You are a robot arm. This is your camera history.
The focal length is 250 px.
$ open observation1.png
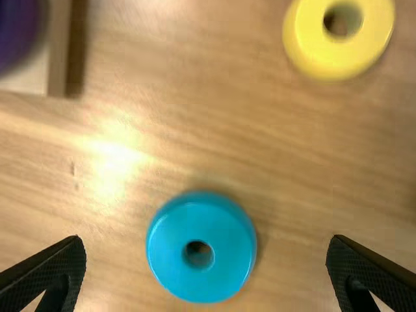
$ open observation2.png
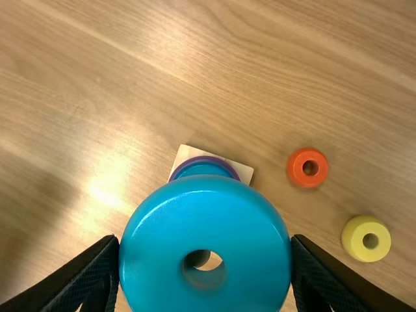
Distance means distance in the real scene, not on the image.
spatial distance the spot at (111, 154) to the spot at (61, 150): 0.059 m
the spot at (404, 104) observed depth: 0.284 m
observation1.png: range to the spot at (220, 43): 0.139 m
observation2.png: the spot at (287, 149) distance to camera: 0.288 m
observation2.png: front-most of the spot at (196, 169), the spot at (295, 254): the spot at (295, 254)
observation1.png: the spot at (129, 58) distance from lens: 0.146 m
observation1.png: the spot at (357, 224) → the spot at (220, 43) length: 0.127 m
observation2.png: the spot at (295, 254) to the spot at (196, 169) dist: 0.159 m
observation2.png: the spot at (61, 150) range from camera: 0.294 m
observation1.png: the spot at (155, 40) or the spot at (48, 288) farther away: the spot at (155, 40)
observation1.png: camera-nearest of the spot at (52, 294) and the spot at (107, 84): the spot at (52, 294)
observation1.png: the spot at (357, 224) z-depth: 0.141 m
